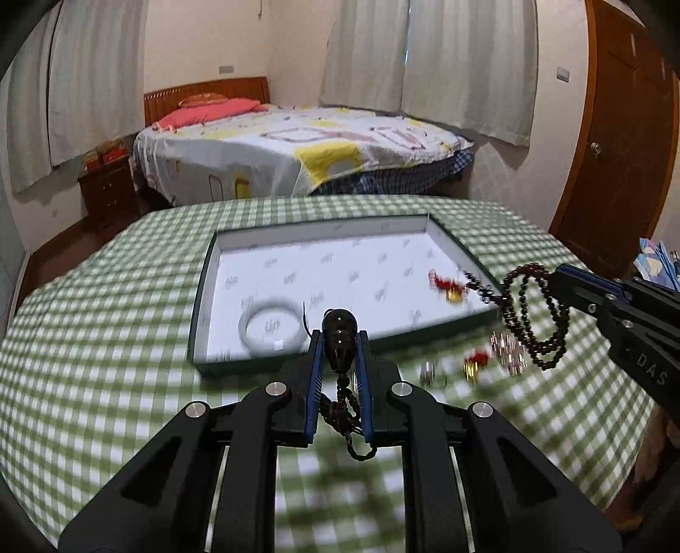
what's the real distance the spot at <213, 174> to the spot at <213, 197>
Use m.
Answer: ~0.096 m
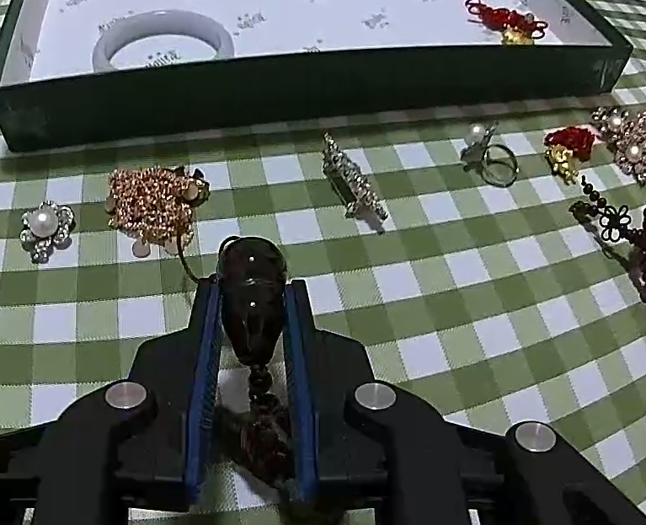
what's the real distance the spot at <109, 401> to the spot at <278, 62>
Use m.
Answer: ~0.147 m
